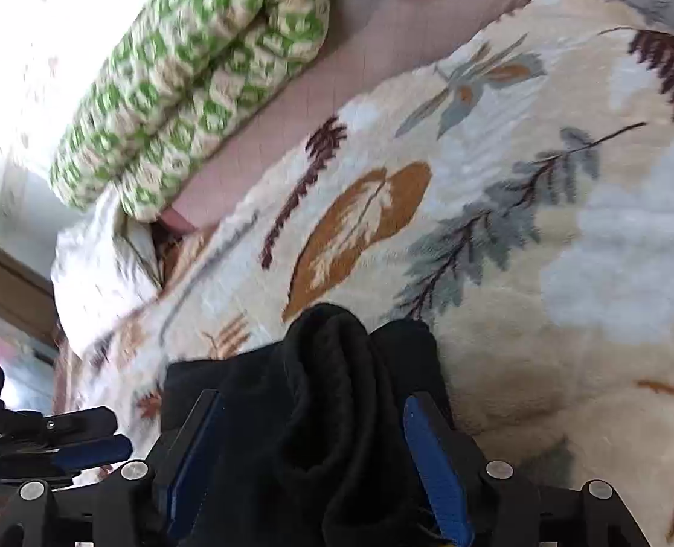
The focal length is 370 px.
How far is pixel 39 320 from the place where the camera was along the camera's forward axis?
1.047 metres

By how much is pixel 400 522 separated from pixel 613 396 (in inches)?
3.81

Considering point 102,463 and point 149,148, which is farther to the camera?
point 149,148

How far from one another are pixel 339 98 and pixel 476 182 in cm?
27.7

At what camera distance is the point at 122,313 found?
0.604m

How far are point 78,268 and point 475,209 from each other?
72.4 cm

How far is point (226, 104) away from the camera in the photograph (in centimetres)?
40.0

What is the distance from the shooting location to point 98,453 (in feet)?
0.602

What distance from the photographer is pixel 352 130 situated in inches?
16.53

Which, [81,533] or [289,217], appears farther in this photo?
[289,217]

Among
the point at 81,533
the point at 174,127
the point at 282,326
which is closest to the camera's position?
the point at 81,533

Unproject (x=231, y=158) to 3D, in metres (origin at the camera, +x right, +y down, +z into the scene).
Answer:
(-0.154, -0.172, 0.517)

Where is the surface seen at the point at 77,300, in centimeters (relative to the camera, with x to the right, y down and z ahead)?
(-53.0, 4.7, 62.5)

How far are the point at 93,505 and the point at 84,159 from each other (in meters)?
0.493

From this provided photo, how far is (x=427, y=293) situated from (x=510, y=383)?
7.9cm

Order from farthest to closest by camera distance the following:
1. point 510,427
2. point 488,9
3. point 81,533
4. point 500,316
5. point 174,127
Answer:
point 174,127, point 488,9, point 500,316, point 510,427, point 81,533

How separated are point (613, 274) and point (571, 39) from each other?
242 millimetres

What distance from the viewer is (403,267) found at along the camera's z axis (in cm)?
24.0

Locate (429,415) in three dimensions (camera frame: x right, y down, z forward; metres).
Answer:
(0.026, 0.039, 0.097)

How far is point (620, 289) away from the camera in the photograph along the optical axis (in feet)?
0.428

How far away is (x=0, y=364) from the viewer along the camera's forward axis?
2.835ft

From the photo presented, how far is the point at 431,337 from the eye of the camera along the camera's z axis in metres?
0.185
